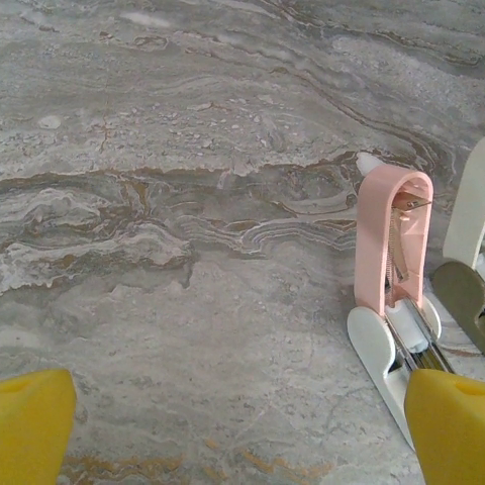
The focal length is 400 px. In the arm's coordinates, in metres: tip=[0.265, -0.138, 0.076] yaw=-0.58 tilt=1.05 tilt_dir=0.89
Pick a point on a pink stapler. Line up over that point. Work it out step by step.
Pink stapler: pixel (394, 322)
Going straight down, the gripper lands at: (210, 433)
Offset right in the image ≈ 0.070 m
Offset up in the image ≈ 0.040 m
Image right, in the arm's axes = (cos(yaw), sin(yaw)) = (cos(-0.58), sin(-0.58)) = (0.836, -0.548)
Image up, in the arm's axes = (-sin(yaw), cos(yaw)) = (0.548, 0.836)
Move = offset right × image right + offset up × image up = 0.070 × (0.836, -0.548) + 0.040 × (0.548, 0.836) = (0.080, -0.005) m
Target = tip + move = (0.265, -0.138) + (0.080, -0.005) = (0.345, -0.143) m
Length of the move = √(0.080² + (-0.005)²) = 0.080 m
Lined up already (within 0.02 m)? 0.080 ≥ 0.02, so no
